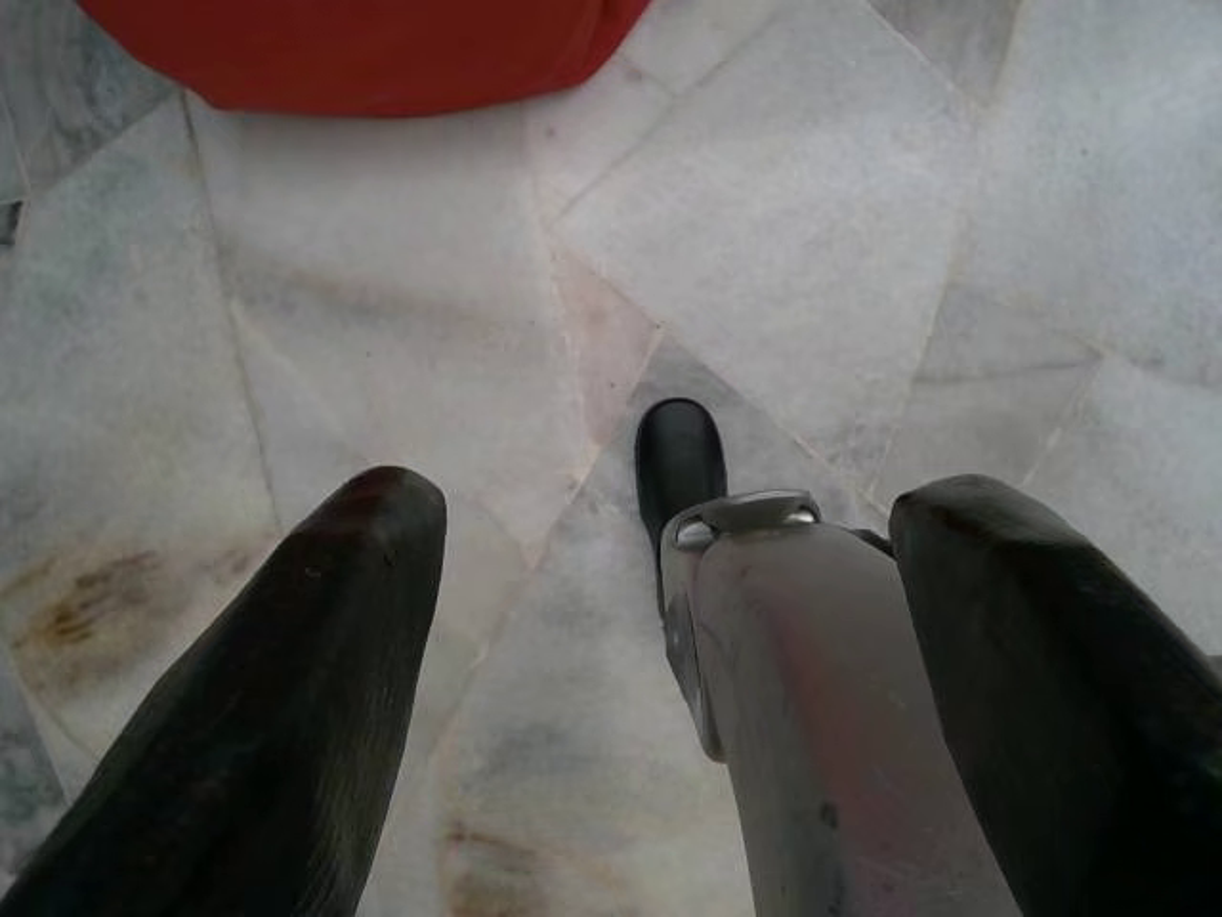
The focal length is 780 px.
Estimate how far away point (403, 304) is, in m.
0.630
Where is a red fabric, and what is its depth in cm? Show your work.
Position in the image: (443, 37)
Opposite edges: (138, 58), (606, 58)
Size in the image = 606 - 138 = 468 px
True size ≈ 32.0 cm
Distance = focal length * true size / size in the image = 780 * 32.0 / 468 = 53.3 cm
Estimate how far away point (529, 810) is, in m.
0.663
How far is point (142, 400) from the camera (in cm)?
64.4
